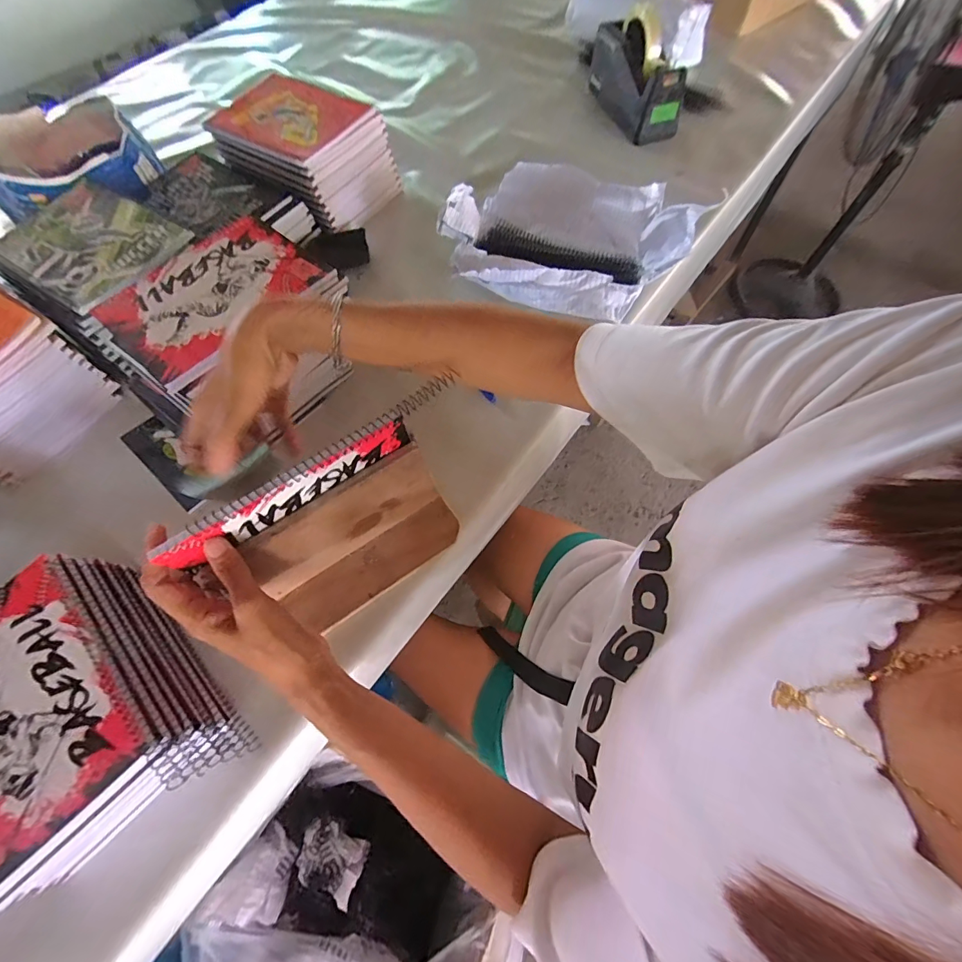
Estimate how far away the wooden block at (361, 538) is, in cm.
38.8
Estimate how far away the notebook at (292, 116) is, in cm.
57.9
